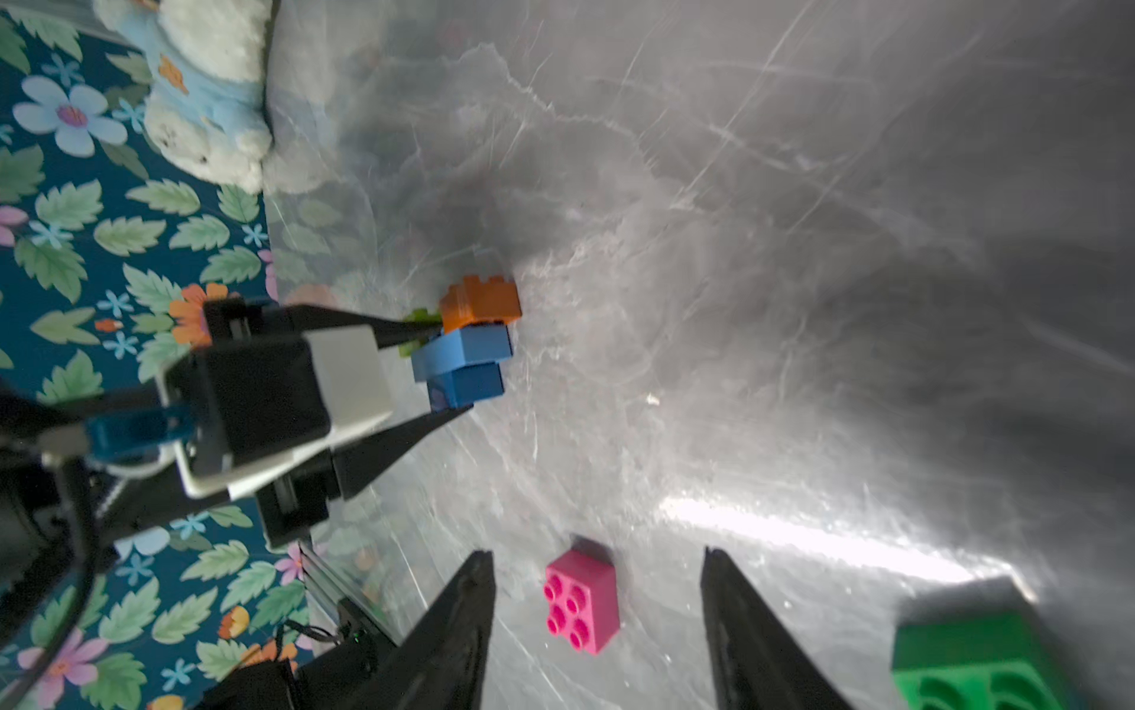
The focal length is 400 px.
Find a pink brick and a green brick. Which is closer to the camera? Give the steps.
Pink brick: at (580, 599), depth: about 18.7 cm
Green brick: at (976, 664), depth: about 9.9 cm
Depths: 9.9 < 18.7
Closer: green brick
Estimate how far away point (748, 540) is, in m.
0.151
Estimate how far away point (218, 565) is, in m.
0.597
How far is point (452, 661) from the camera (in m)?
0.071
